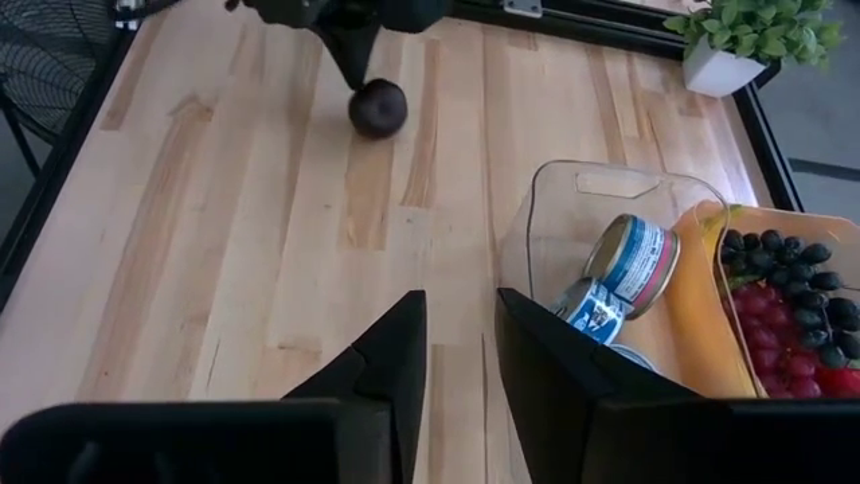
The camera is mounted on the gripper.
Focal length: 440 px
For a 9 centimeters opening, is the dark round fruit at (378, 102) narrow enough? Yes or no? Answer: Yes
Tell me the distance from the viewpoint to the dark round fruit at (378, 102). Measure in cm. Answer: 41.1 centimeters
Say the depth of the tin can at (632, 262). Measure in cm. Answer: 33.8 centimeters
